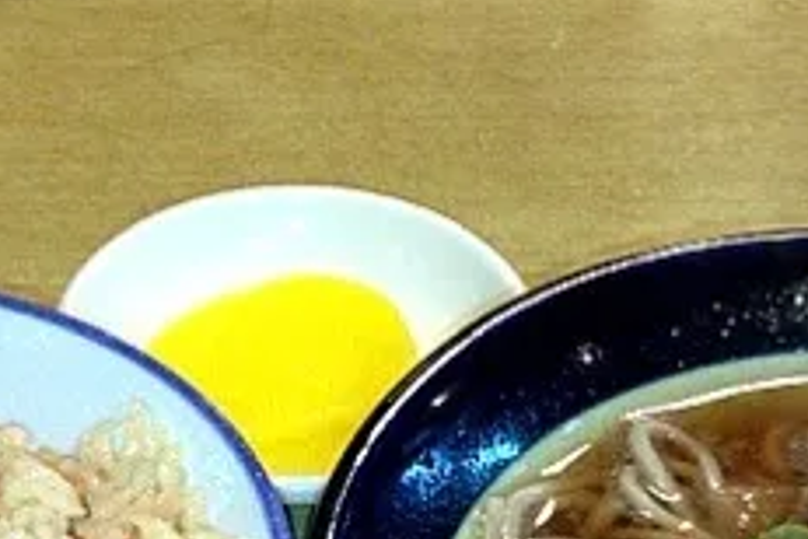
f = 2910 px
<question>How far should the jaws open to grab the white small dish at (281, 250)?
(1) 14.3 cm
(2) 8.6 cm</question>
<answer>(2)</answer>
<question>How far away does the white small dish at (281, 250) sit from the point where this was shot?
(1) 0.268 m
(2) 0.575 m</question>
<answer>(2)</answer>
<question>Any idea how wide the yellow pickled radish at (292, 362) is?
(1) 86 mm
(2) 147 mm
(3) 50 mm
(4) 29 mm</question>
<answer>(3)</answer>
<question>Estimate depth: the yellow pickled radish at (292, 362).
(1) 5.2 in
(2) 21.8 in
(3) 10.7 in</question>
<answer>(2)</answer>
